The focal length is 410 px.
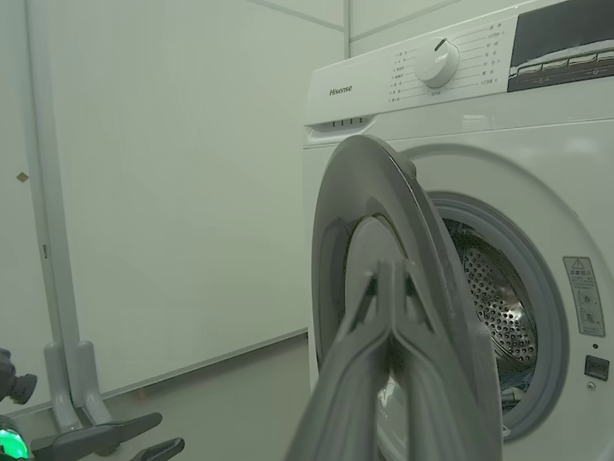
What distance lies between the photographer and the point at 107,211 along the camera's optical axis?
3.585 feet

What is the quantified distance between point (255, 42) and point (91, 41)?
42.7 cm

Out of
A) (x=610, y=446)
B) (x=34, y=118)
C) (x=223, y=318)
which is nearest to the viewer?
(x=610, y=446)

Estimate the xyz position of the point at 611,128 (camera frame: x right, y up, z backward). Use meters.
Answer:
(0.257, 0.089, -0.314)

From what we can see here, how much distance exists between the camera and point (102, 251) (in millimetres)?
1090

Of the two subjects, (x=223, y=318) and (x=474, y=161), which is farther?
(x=223, y=318)

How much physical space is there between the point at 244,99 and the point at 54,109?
0.46m

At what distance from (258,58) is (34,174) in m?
0.66

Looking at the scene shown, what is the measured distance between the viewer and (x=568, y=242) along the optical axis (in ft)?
1.18

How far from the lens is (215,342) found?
125.3 cm

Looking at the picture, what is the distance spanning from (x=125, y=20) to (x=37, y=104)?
29.3cm

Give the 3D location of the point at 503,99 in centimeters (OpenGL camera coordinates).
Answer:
(19.7, 13.4, -39.5)

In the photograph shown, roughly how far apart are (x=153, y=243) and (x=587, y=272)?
3.419 ft

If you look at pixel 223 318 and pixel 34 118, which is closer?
pixel 34 118

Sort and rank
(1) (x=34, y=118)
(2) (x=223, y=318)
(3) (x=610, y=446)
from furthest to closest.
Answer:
(2) (x=223, y=318), (1) (x=34, y=118), (3) (x=610, y=446)

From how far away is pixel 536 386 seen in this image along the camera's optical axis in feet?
1.34

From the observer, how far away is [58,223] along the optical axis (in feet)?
3.41

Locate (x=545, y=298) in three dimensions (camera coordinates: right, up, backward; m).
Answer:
(0.248, -0.069, -0.387)

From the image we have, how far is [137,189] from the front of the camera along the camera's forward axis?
1.13 meters

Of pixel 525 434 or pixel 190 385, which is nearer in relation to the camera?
pixel 525 434

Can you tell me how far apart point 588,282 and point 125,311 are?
1080mm

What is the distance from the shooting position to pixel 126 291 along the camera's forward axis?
3.679 ft

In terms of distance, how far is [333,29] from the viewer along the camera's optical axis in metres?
1.38
